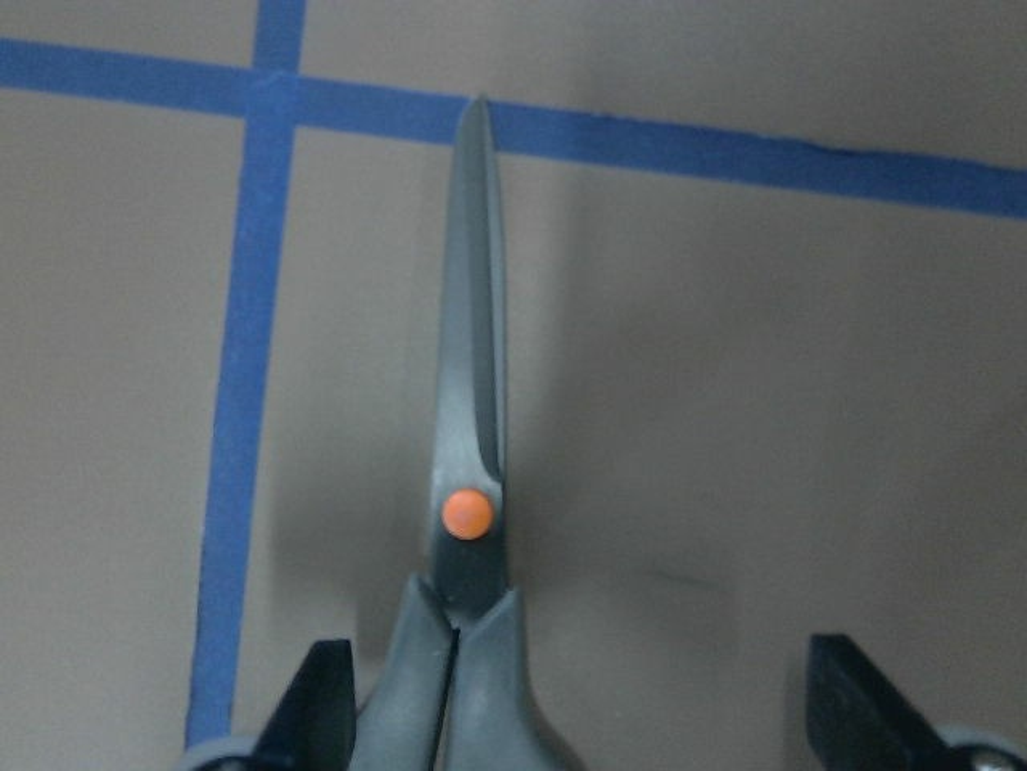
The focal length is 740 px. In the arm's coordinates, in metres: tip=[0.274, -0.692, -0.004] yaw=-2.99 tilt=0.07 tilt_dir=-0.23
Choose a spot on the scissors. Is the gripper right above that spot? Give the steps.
Scissors: pixel (451, 702)
Spot straight below the gripper: (575, 654)
Error right in the image ~ -0.025 m
Error up in the image ~ -0.006 m
Image right, in the arm's axes = (cos(yaw), sin(yaw)) = (cos(-2.99), sin(-2.99)) = (-0.989, -0.151)
Image up, in the arm's axes = (-sin(yaw), cos(yaw)) = (0.151, -0.989)
Move = error right * image right + error up * image up = -0.025 * (-0.989, -0.151) + (-0.006) * (0.151, -0.989) = (0.024, 0.010) m
New position = tip + move = (0.274, -0.692) + (0.024, 0.010) = (0.298, -0.682) m
Distance to move = sqrt(0.024**2 + 0.010**2) = 0.026 m
Lined up (within 0.02 m)? 0.026 >= 0.02, so no
